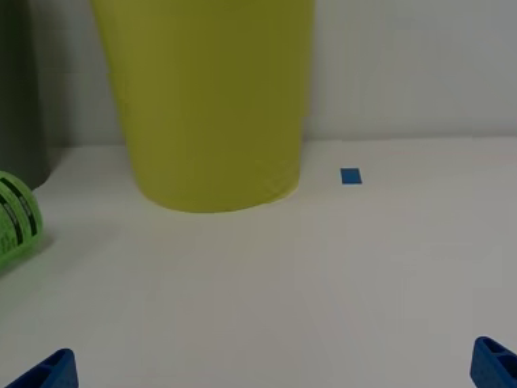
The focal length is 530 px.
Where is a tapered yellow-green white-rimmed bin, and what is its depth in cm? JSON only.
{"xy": [208, 48], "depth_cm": 39.0}
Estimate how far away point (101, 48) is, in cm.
57.1
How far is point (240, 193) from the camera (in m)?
0.457
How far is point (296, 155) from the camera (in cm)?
49.5
